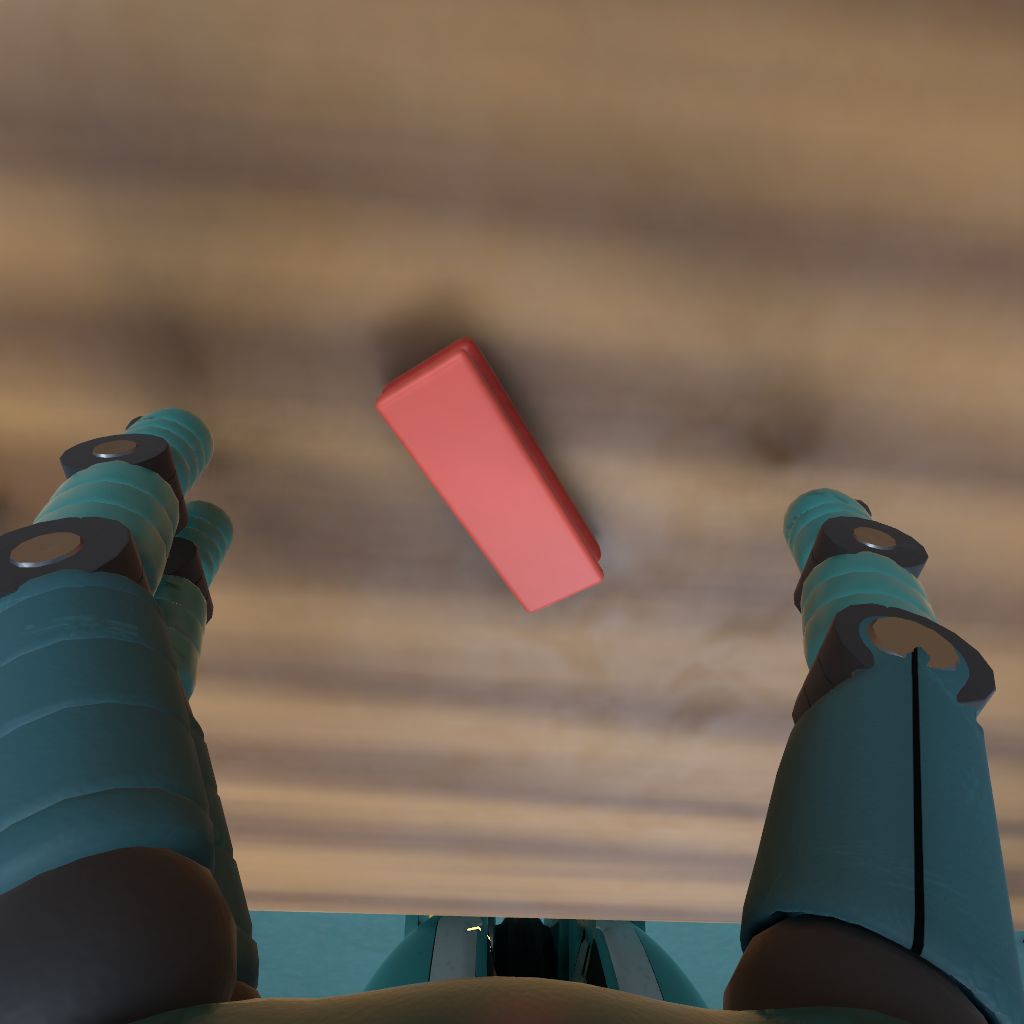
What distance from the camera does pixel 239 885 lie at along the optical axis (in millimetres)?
64

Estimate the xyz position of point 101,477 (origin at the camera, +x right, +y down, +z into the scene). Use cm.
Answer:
(-6.5, -0.5, 8.5)

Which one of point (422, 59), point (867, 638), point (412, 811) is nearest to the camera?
point (867, 638)

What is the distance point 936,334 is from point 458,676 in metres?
0.161

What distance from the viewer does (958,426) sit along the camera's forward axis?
5.41 inches

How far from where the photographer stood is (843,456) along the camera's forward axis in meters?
0.141

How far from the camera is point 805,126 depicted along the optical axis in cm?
10.6

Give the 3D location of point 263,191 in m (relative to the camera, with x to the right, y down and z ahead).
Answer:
(-0.051, -0.066, 0.111)

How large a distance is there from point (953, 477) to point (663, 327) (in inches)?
3.61

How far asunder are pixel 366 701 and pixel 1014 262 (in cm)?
21.1

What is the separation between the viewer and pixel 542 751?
200mm

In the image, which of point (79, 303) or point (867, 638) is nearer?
point (867, 638)

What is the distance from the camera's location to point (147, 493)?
88 mm

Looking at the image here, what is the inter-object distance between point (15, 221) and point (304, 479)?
7.8 centimetres

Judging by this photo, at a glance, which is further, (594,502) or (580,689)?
(580,689)

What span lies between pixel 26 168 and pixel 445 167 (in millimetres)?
85

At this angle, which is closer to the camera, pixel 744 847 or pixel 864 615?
pixel 864 615

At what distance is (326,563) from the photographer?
157mm

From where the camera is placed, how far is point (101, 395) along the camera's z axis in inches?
5.21

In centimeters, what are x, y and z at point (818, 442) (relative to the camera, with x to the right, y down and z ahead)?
(7.9, -1.8, 13.9)

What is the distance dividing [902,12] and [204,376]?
0.159 metres

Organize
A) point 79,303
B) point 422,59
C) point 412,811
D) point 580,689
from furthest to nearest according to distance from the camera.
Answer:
point 412,811 → point 580,689 → point 79,303 → point 422,59

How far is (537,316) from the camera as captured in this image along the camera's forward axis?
0.406 ft
